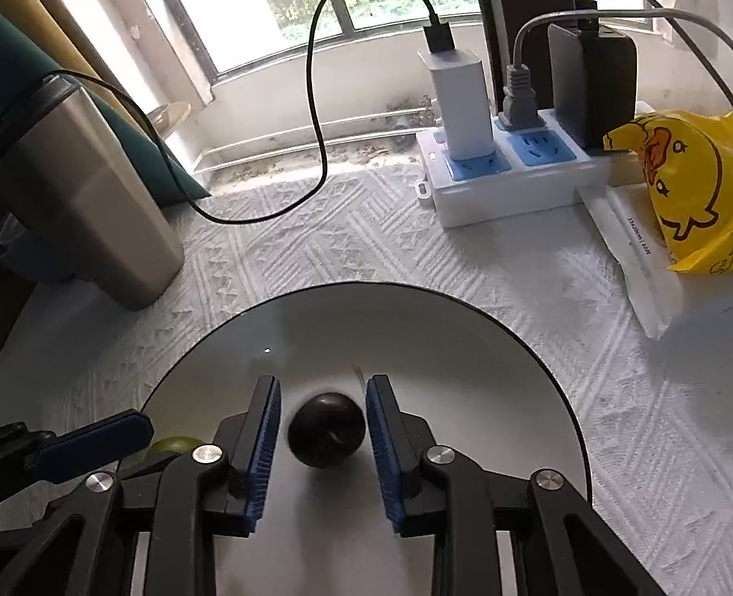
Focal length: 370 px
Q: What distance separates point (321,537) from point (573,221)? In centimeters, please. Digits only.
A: 19.2
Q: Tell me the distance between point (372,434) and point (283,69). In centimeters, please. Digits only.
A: 176.7
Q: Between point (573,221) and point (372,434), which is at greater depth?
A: point (573,221)
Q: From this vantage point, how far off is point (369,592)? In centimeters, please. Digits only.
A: 9.6
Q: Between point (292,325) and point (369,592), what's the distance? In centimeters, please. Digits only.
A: 11.4
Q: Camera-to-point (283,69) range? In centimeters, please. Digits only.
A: 143.4
